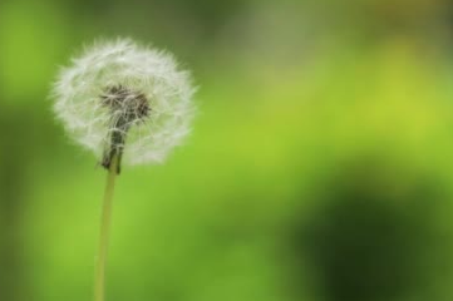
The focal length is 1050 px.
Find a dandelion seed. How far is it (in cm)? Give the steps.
Pixel: (124, 102)
Opposite edges: (54, 84), (191, 118)
Span in the image = sqrt((191 - 54)^2 + (118 - 84)^2) = 141 px
Actual span ≈ 4.2 cm
Distance = focal length * actual span / span in the image = 1050 * 4.2 / 141 = 31.3 cm
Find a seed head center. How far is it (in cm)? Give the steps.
Pixel: (126, 105)
Opposite edges: (104, 90), (144, 118)
Span in the image = sqrt((144 - 104)^2 + (118 - 90)^2) = 49 px
Actual span ≈ 1.4 cm
Distance = focal length * actual span / span in the image = 1050 * 1.4 / 49 = 30.0 cm
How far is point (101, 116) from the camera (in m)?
0.31
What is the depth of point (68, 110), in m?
0.33
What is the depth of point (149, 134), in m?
0.32
